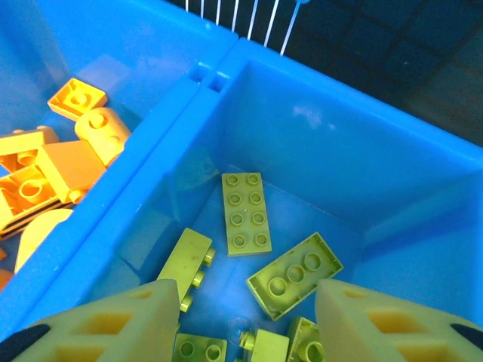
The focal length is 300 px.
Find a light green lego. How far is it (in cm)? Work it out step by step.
Position in the image: (287, 280)
Opposite edges: (258, 302), (329, 249)
Size in the image = sqrt((329 - 258)^2 + (302 - 249)^2) = 89 px
Real size ≈ 6.5 cm
Depth = focal length * real size / size in the image = 300 * 6.5 / 89 = 21.9 cm
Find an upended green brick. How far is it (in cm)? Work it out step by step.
Position in the image: (244, 197)
Opposite edges: (243, 172), (250, 254)
Size in the image = sqrt((250 - 243)^2 + (254 - 172)^2) = 82 px
Real size ≈ 6.3 cm
Depth = focal length * real size / size in the image = 300 * 6.3 / 82 = 23.0 cm
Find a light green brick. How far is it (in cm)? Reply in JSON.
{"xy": [264, 346], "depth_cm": 16.6}
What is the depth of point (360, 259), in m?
0.23
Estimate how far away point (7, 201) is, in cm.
18.5
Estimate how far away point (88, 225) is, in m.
0.10
